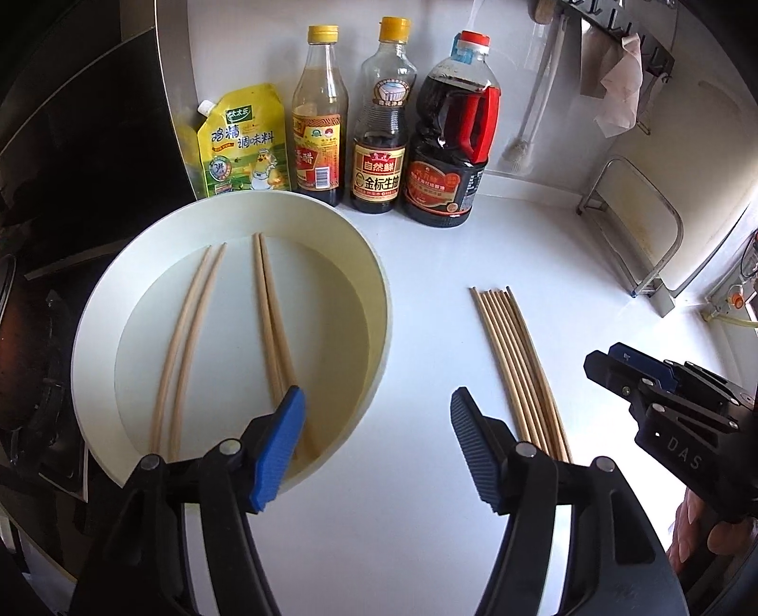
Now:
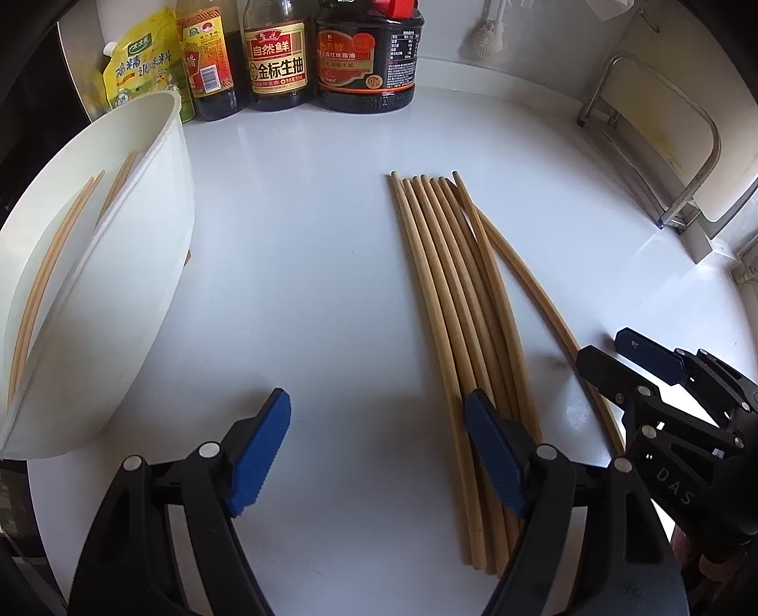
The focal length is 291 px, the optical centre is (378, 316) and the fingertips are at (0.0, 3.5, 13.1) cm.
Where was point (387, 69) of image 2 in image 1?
[462, 199]
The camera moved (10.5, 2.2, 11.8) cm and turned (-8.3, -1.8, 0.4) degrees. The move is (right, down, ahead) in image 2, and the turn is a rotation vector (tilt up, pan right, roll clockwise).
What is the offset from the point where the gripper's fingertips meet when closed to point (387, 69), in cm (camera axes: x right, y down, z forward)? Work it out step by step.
Match in image 1: (462, 199)
Lens distortion: too large to triangulate
Depth by eye ≈ 18.5 cm
Right of the camera ≈ 0.8 cm
Down from the camera ≈ -21.6 cm
Offset = (right, down, depth) − fingertips = (0.8, -21.6, 18.5) − (0.0, 3.5, 13.1) = (0.8, -25.1, 5.4) cm
Between the fingers? no
